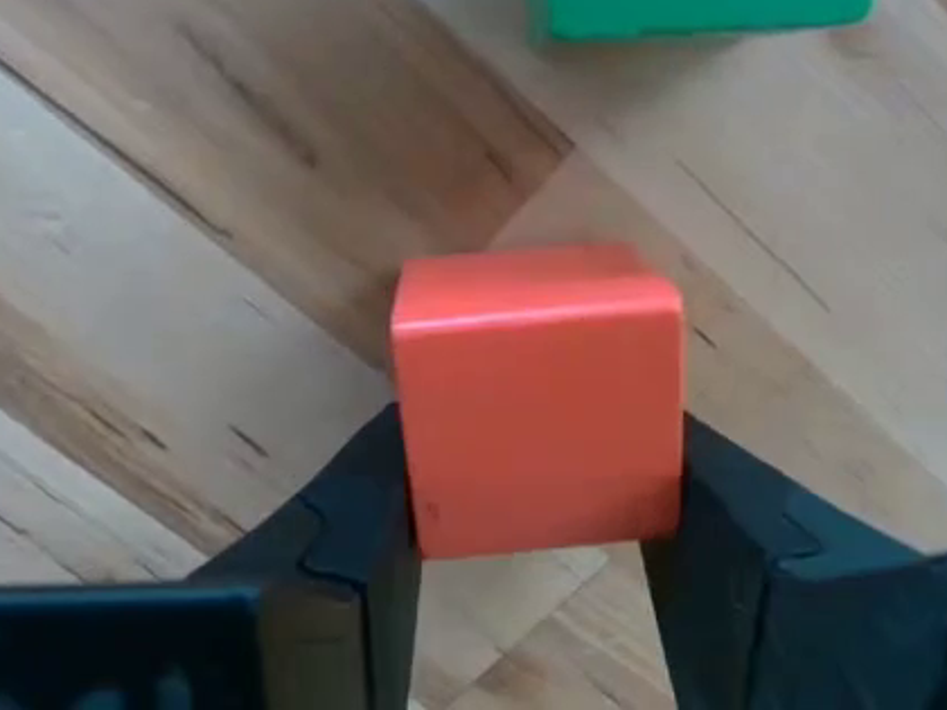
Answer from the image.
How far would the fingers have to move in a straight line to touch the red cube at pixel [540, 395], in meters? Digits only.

0.033

